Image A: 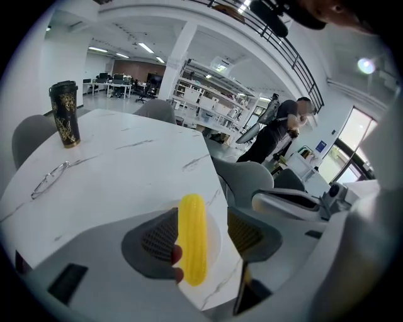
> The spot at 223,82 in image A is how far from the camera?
2001 mm.
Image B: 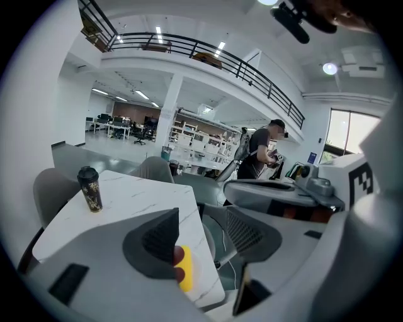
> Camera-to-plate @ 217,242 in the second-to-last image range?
164 mm.
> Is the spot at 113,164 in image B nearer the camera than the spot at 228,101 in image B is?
Yes.
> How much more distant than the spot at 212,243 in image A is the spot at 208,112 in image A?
2030 mm.
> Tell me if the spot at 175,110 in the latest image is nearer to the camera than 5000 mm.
Yes.
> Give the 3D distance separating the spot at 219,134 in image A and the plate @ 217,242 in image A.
2761 mm.
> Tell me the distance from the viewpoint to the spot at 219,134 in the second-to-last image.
2704 mm.
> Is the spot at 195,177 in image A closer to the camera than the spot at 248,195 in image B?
No.
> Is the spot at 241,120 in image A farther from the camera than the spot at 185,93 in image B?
No.
